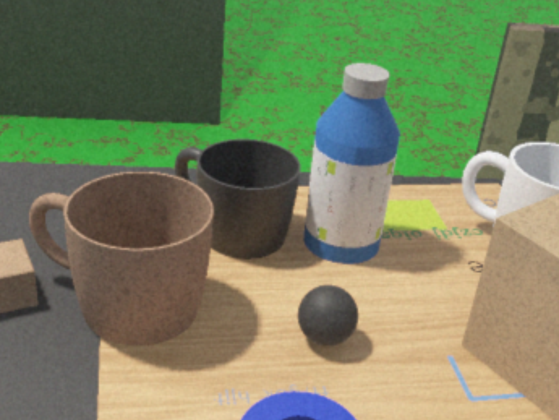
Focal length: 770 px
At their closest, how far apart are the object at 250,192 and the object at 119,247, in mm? 31 mm
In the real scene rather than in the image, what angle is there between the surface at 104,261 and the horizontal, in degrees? 89°
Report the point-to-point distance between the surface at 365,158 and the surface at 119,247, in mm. 176 mm
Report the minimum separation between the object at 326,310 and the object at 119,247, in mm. 61 mm
